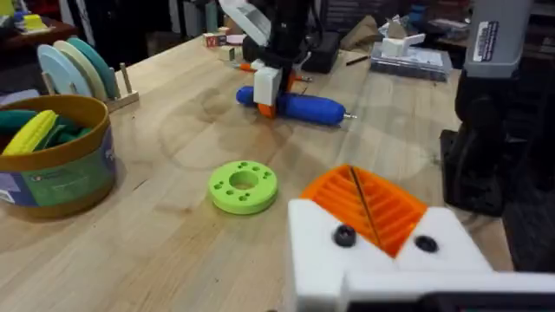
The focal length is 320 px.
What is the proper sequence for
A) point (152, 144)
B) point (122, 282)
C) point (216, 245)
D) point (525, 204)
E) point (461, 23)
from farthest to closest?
point (525, 204), point (461, 23), point (152, 144), point (216, 245), point (122, 282)

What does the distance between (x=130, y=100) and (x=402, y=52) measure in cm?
65.7

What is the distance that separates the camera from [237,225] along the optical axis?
14.59 inches

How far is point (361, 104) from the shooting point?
2.138 feet

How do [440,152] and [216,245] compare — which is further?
[440,152]

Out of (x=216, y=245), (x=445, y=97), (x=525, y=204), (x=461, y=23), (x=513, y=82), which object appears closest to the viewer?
(x=216, y=245)

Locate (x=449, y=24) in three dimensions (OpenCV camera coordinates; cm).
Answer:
(66.2, -51.1, 119.7)

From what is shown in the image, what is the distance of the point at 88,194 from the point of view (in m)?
0.37

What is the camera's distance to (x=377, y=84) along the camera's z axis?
744 mm

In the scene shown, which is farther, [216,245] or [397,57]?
[397,57]

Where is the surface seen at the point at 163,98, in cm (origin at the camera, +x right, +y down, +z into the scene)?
(-22.2, -12.1, 62.8)

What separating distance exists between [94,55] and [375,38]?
2.595 feet

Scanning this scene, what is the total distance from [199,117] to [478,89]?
1.412 feet

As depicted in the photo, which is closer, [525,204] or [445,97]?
[445,97]

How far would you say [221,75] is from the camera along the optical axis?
740mm

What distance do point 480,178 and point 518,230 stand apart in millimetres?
1251

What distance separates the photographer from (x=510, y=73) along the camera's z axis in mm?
370

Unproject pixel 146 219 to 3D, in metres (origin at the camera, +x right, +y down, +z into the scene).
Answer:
(-0.151, 0.071, 0.371)

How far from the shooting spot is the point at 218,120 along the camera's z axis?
0.57 meters

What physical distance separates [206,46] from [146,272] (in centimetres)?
74.1

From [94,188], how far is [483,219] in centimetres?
47.6

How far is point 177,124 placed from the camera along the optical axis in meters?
0.55

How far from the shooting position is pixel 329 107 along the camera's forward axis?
0.54m
